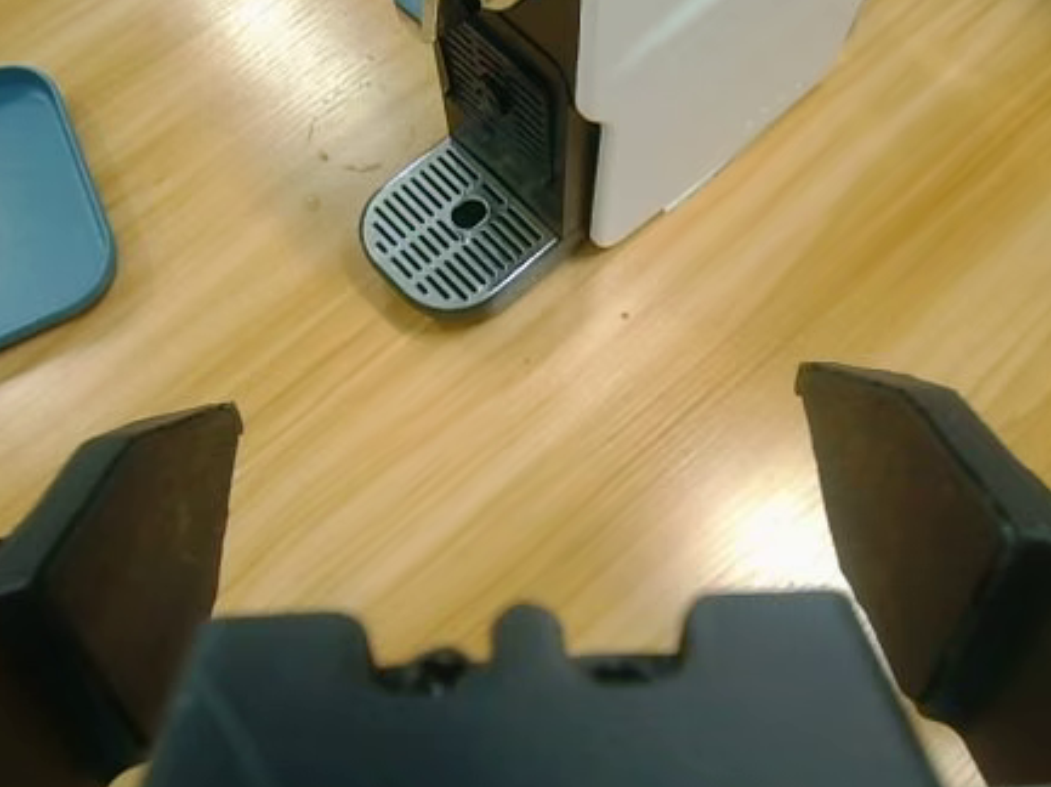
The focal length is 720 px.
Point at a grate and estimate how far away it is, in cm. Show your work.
Pixel: (450, 239)
Endpoints: (397, 288), (502, 183)
Apparent size = √((502 - 397)² + (288 - 183)²) = 148 px
Actual size ≈ 7.5 cm
Depth = focal length · actual size / apparent size = 720 · 7.5 / 148 = 36.5 cm
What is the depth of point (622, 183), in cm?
32.5
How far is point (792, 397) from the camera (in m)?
0.352
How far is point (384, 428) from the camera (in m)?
0.352
